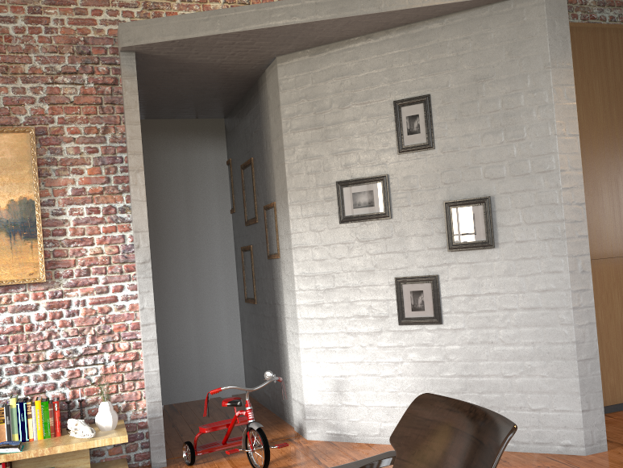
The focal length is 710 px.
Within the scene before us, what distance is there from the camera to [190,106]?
7.11 meters

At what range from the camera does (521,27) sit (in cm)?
457

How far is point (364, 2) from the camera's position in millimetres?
4727

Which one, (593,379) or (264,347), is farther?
(264,347)

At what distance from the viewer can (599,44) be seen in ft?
18.0

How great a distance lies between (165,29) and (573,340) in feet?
11.3

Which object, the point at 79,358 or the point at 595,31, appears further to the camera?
the point at 595,31

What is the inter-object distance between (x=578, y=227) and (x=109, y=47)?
352 centimetres

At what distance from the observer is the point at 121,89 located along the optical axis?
529 cm

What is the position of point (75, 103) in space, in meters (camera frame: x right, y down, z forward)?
(-1.67, -0.92, 5.18)

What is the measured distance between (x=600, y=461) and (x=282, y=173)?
304 cm

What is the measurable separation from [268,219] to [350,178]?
3.98ft

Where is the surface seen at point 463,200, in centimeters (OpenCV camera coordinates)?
(102, -22, 475)

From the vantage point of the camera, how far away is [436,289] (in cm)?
487

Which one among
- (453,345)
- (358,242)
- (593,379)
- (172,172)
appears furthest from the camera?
(172,172)

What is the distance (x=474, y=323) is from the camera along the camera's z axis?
4756 mm

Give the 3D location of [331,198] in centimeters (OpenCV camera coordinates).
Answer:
(15, -26, 532)

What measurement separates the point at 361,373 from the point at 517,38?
101 inches

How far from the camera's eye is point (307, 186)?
17.8 ft

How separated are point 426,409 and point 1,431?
3104mm

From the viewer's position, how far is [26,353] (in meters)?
5.00

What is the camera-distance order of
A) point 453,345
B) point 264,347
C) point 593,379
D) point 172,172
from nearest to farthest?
1. point 593,379
2. point 453,345
3. point 264,347
4. point 172,172

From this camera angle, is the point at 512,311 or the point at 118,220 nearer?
the point at 512,311
